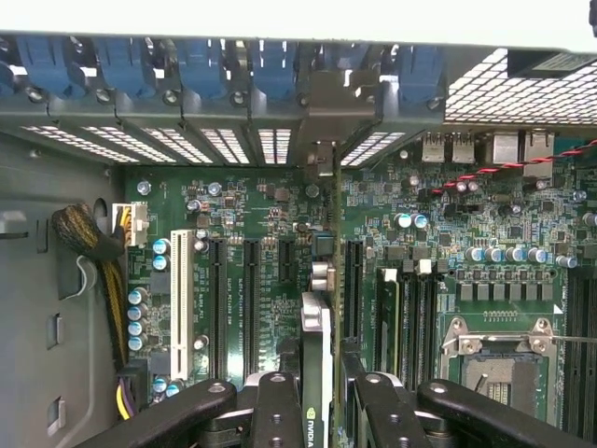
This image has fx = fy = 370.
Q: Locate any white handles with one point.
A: no white handles in view
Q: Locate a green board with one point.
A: (242,210)
